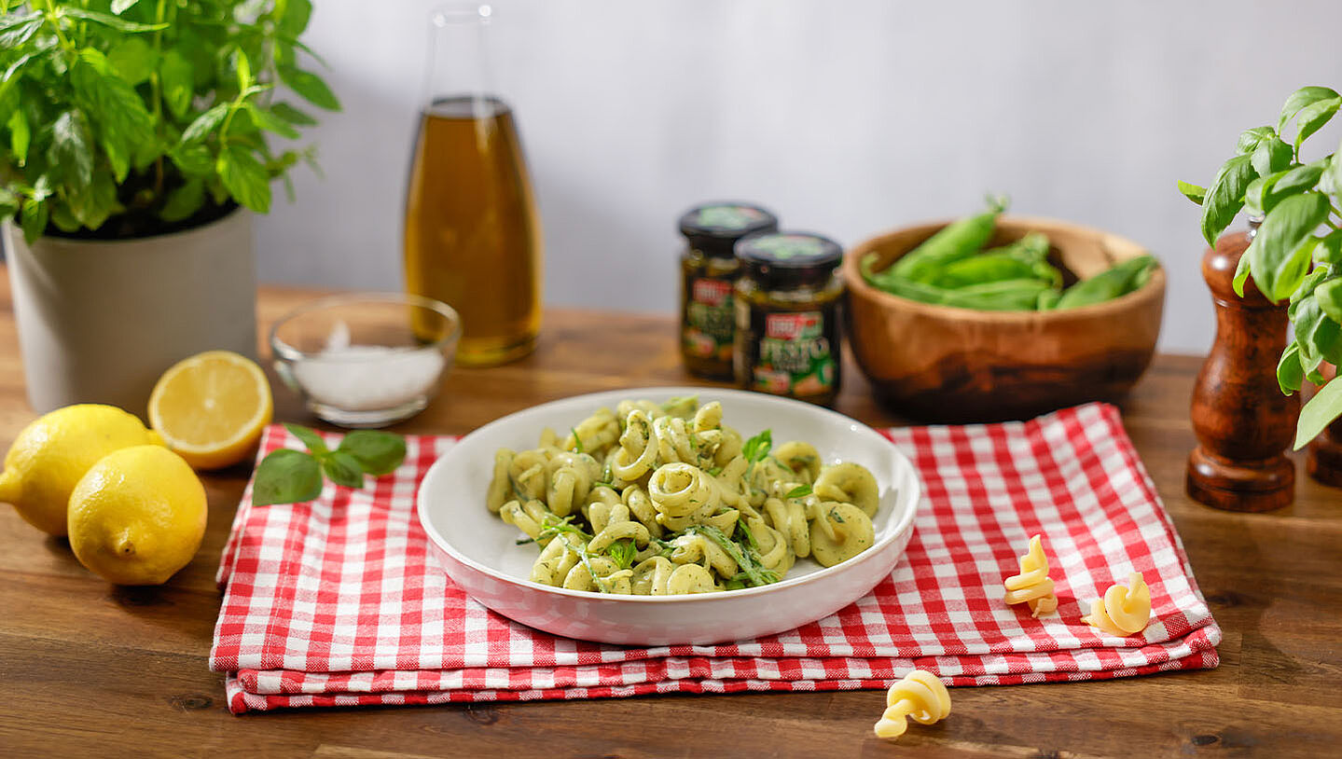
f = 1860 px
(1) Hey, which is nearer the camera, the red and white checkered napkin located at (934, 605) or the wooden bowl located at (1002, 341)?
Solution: red and white checkered napkin
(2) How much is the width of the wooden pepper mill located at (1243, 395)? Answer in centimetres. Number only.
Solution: 5.5
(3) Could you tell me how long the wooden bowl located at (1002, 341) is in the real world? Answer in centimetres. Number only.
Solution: 18.7
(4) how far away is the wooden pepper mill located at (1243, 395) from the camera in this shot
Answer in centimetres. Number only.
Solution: 99.5
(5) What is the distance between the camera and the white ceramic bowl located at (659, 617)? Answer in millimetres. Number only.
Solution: 876
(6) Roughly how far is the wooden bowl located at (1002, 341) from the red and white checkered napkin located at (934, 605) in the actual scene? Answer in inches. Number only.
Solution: 9.0
